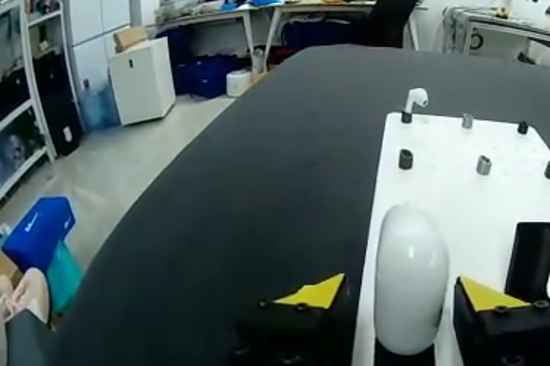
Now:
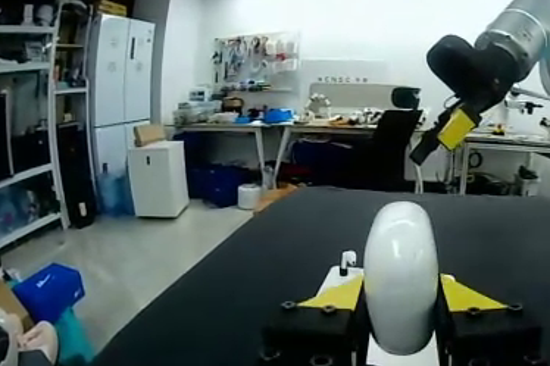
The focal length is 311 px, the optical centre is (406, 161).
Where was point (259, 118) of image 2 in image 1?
[247, 2]
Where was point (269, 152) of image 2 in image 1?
[259, 35]
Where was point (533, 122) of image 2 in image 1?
[537, 10]
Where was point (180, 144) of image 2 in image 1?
[163, 41]
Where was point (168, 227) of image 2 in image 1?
[156, 128]
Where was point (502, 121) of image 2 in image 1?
[505, 5]
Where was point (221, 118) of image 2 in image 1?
[206, 8]
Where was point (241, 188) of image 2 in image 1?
[230, 76]
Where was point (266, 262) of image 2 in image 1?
[296, 117]
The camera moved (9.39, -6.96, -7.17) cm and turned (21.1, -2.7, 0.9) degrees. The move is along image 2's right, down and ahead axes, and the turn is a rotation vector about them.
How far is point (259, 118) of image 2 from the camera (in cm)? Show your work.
Match in image 1: (247, 2)
Lens distortion: too large to triangulate
Depth ≈ 286.2 cm
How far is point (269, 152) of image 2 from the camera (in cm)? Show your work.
Match in image 1: (259, 35)
Lens distortion: too large to triangulate
Depth ≈ 301.0 cm
